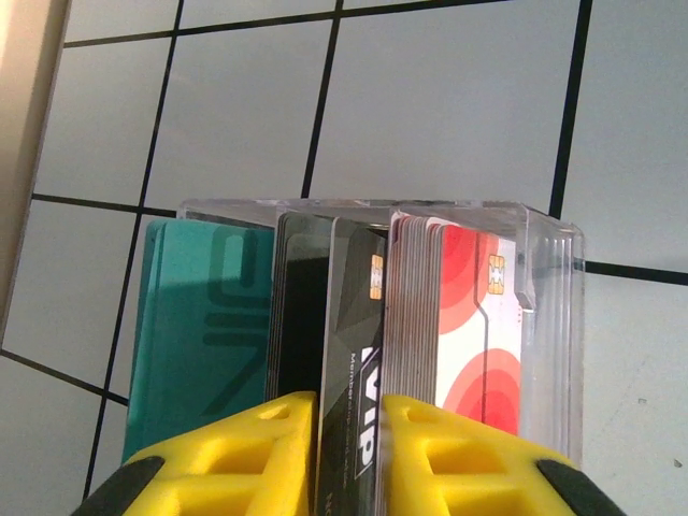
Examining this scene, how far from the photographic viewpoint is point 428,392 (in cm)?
10.3

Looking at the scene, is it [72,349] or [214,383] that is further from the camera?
[72,349]

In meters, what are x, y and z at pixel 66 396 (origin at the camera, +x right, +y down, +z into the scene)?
(-0.155, 0.076, 0.236)

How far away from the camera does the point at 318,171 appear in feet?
0.61

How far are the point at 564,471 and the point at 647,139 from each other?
12.5 cm

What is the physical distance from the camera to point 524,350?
12.7 cm

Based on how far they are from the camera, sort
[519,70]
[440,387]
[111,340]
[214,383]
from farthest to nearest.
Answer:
[111,340] → [519,70] → [214,383] → [440,387]

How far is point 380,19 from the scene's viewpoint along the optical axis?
0.18 metres

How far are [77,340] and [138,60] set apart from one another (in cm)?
16.3

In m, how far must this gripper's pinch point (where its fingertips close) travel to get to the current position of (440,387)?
0.02

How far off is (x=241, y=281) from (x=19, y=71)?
0.28 m

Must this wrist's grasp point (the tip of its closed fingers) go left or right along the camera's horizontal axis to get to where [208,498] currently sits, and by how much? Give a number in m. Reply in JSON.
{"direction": "left", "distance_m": 0.020}

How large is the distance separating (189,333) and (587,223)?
13.3 centimetres

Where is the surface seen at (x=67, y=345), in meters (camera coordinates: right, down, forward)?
(-0.157, 0.049, 0.241)

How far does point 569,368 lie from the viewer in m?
0.14

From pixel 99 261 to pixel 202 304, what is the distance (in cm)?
14.9

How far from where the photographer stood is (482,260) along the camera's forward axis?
0.11 m

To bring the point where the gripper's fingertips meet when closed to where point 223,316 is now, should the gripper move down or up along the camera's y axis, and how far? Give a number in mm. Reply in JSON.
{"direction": "up", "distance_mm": 18}

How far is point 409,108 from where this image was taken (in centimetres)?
17.3

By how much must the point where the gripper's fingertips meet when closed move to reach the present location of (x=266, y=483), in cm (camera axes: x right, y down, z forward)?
(-1.2, -0.3, -3.5)

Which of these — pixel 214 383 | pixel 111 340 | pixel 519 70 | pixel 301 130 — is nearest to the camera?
pixel 214 383

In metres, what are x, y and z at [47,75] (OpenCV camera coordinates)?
(-0.199, -0.125, 0.285)

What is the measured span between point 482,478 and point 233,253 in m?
0.09

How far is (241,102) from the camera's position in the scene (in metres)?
0.21

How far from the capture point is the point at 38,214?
264 mm

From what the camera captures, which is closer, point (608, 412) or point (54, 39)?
point (608, 412)

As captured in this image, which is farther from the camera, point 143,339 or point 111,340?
point 111,340
